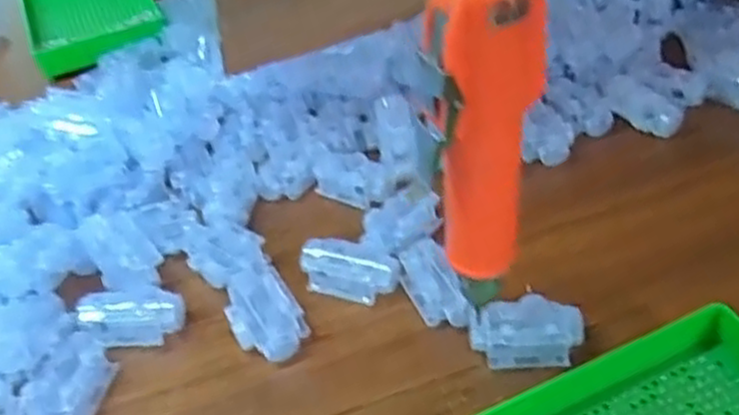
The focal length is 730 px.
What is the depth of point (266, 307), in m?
0.500
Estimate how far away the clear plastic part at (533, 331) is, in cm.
47.7
